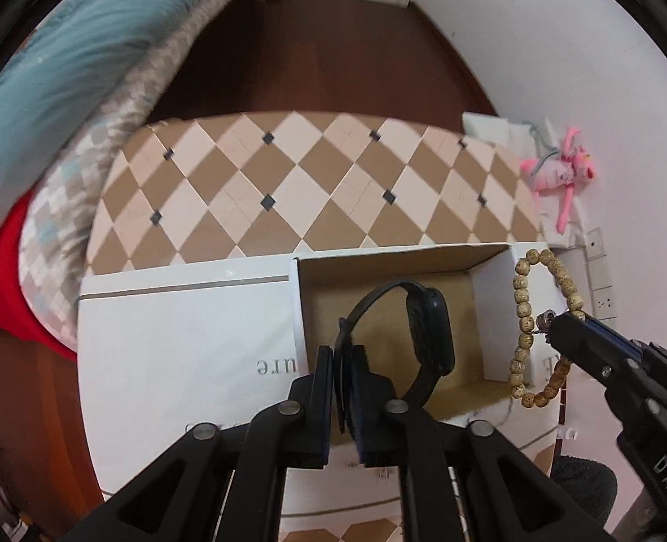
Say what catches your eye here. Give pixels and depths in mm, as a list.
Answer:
- open cardboard box (492,317): 227 mm
- black watch (427,330): 103 mm

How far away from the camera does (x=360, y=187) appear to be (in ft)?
0.895

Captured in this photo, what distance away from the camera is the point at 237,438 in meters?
0.069

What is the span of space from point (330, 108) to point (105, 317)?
962 mm

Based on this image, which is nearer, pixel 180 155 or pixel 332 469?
pixel 332 469

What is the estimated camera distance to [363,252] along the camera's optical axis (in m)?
0.181

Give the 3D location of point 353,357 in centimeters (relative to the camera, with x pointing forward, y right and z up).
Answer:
(11.0, 0.8, -3.6)

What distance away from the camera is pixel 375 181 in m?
0.277

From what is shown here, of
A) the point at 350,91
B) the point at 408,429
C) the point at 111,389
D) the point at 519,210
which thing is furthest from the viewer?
the point at 350,91

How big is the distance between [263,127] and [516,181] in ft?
1.115

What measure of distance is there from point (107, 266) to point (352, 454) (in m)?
0.310

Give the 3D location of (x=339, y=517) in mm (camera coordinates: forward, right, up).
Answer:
(184, 4, -236)

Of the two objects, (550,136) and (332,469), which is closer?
(332,469)

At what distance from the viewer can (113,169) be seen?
248 mm

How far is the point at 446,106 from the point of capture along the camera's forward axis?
0.982 m

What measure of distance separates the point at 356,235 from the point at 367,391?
7.31 inches

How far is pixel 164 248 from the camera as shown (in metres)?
0.234

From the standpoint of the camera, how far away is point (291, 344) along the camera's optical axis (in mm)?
226
